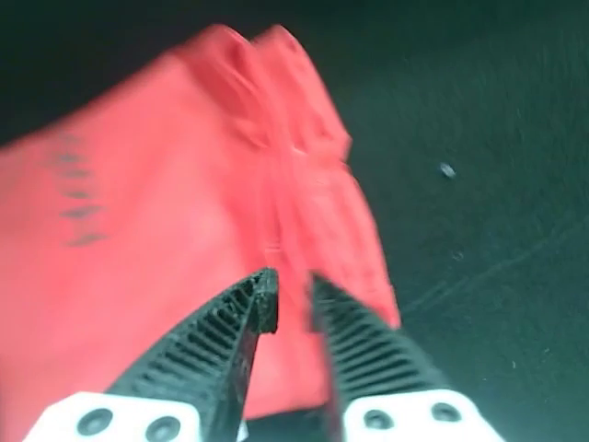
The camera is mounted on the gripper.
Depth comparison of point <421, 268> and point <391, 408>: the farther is point <421, 268>.
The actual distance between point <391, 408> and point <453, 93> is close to 25 cm.
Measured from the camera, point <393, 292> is 25 cm away.
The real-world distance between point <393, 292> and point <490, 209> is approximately 8 cm.
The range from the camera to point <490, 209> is 26 cm.
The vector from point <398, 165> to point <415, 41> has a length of 9 cm.
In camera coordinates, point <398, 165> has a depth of 26 cm.
